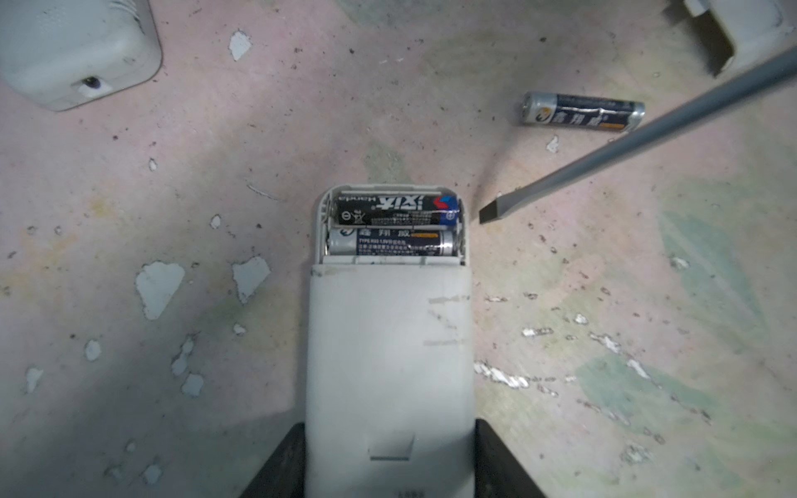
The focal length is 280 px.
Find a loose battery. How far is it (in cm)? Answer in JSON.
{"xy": [583, 112], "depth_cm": 10.5}
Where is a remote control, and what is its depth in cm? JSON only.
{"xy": [387, 345], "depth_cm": 8.6}
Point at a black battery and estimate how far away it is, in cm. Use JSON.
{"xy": [396, 209], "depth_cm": 9.6}
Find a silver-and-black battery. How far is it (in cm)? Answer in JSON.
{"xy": [389, 242], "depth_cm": 9.4}
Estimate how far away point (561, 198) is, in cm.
11.0
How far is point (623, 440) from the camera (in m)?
0.098
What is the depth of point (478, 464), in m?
0.082
